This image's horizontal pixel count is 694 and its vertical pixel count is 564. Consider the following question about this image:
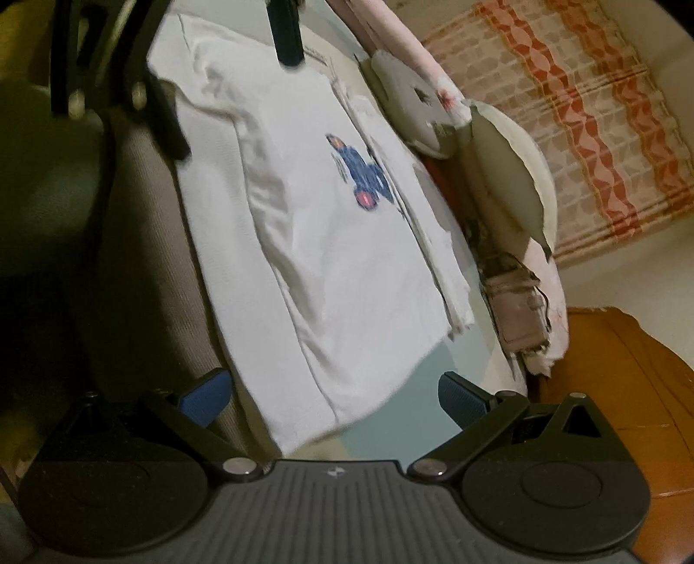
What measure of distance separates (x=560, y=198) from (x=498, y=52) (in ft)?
4.375

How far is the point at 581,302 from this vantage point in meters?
1.901

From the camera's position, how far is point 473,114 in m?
0.666

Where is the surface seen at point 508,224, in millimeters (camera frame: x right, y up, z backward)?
(493, 213, -820)

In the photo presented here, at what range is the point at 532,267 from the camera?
83.7 centimetres

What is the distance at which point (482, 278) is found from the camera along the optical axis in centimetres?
78.4

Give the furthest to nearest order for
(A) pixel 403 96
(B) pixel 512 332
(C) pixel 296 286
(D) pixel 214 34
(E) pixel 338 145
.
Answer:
1. (B) pixel 512 332
2. (A) pixel 403 96
3. (E) pixel 338 145
4. (D) pixel 214 34
5. (C) pixel 296 286

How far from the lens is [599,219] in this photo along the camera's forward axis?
1.868 m

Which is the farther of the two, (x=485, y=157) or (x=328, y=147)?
(x=485, y=157)

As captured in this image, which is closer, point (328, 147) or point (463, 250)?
point (328, 147)

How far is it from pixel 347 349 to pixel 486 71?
2844 millimetres

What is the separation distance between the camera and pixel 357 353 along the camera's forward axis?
235 millimetres

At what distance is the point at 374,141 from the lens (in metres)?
0.459

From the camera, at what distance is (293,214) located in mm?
233

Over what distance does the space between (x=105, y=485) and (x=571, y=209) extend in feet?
9.222

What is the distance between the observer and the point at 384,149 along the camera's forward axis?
474 millimetres

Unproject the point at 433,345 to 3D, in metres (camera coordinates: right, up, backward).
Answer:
(0.107, -0.052, -0.344)

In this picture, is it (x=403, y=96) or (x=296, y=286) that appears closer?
(x=296, y=286)

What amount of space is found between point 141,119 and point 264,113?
179mm

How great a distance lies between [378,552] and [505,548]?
20 mm

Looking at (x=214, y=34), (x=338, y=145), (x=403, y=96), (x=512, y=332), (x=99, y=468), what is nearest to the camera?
(x=99, y=468)

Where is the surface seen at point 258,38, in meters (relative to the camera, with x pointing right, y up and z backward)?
(-0.102, 0.338, -0.311)

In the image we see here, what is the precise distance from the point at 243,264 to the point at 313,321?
0.193 ft
